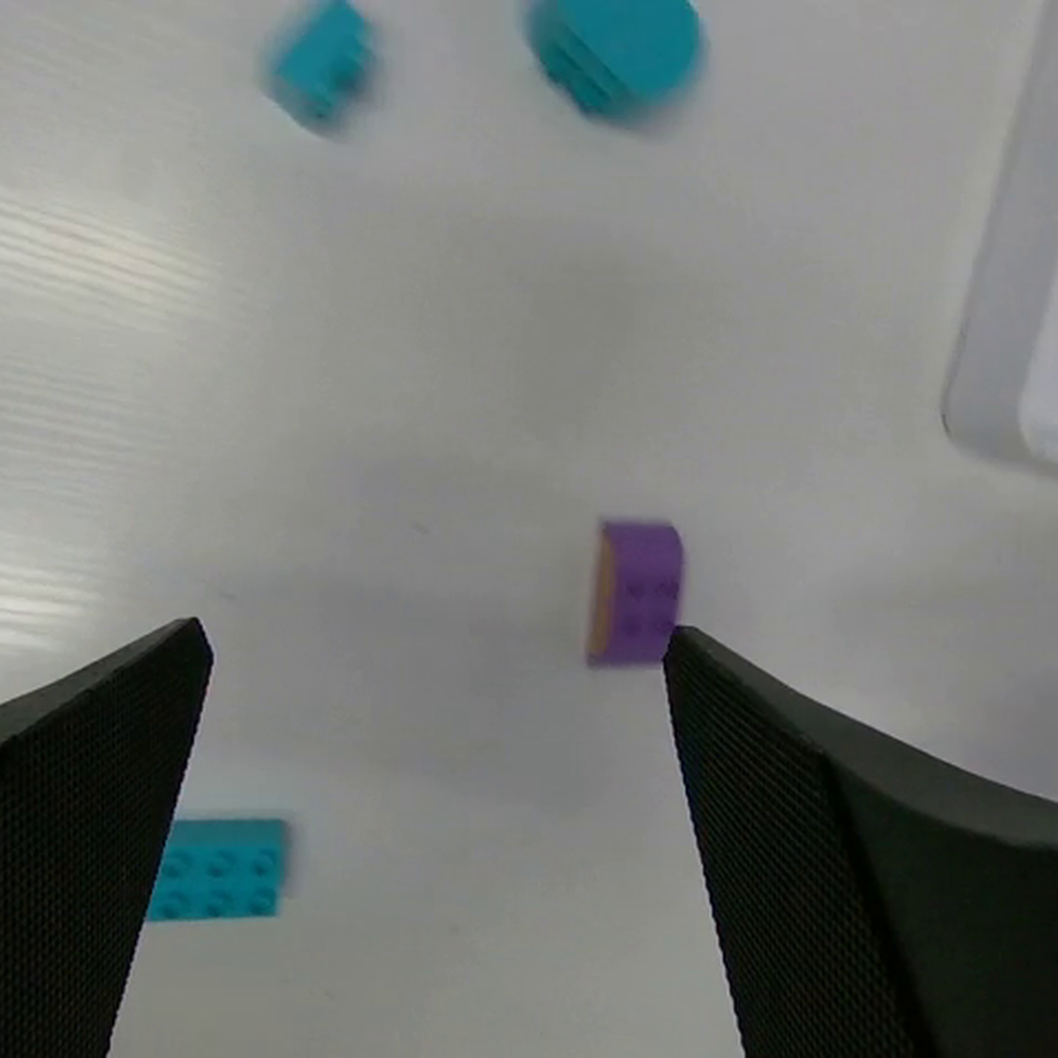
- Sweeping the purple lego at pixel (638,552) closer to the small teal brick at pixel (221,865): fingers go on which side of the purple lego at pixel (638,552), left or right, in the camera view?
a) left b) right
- b)
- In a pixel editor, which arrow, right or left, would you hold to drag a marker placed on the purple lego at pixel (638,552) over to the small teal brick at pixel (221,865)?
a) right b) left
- b)
